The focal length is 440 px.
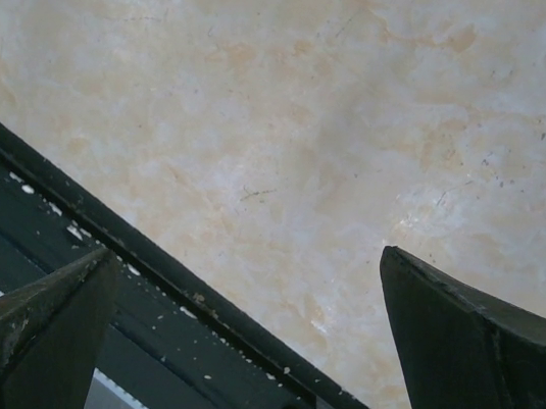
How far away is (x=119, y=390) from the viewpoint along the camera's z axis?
43.7 centimetres

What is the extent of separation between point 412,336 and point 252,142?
25.5 centimetres

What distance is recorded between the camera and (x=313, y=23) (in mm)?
324

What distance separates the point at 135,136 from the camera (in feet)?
1.224

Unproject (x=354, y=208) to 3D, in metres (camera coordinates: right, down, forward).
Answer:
(0.064, 0.003, 0.353)

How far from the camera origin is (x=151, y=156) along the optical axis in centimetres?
37.5

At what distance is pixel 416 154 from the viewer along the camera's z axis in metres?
0.334

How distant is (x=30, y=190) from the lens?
406mm

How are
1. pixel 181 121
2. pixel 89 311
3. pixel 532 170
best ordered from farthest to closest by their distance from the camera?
pixel 181 121
pixel 532 170
pixel 89 311

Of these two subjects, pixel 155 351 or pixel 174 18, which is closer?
pixel 174 18

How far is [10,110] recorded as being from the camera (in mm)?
390

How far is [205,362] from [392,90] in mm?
290

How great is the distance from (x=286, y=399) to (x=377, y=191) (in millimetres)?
210

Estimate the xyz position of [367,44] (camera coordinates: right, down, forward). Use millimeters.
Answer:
(69, -117, 320)

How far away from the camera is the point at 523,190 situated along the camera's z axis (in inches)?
12.81

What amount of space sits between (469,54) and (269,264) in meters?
0.222

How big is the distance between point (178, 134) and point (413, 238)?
8.20 inches

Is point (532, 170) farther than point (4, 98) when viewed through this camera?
No

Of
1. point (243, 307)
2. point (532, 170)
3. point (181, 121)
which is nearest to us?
point (532, 170)

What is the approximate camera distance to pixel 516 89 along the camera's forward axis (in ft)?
1.015

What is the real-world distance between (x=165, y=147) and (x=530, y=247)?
29.7 cm

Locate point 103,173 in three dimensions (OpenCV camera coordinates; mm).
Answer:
(-151, -27, 388)

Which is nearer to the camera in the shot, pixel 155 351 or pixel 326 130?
pixel 326 130
